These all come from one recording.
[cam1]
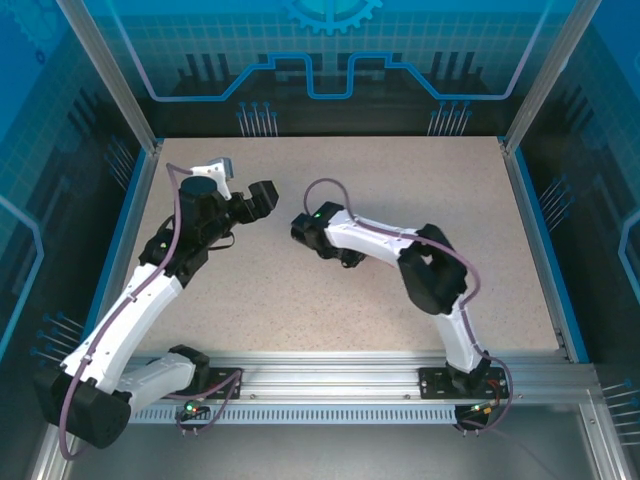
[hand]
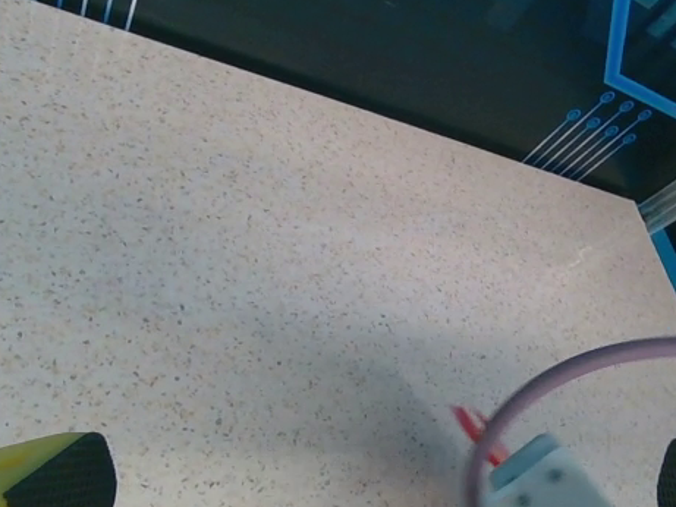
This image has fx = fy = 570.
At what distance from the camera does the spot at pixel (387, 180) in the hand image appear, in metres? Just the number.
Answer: 0.588
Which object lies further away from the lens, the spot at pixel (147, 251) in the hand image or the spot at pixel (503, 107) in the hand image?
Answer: spot at pixel (503, 107) in the hand image
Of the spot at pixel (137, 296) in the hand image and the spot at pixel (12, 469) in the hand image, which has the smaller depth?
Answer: spot at pixel (12, 469) in the hand image
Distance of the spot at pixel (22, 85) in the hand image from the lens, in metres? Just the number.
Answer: 0.443
